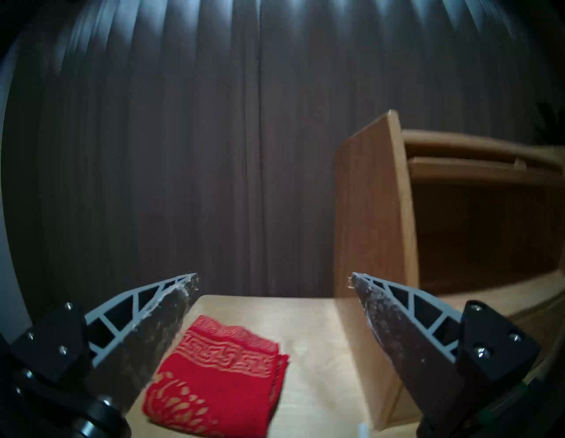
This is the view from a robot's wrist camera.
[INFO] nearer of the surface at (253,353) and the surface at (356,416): The surface at (356,416)
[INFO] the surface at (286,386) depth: 0.304 m
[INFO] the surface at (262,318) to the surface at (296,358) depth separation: 0.120 m
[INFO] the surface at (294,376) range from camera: 0.322 m
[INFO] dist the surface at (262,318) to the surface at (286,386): 0.184 m
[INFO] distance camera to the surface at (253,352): 0.336 m
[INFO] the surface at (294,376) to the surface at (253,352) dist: 0.077 m
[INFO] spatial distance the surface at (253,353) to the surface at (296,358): 0.080 m
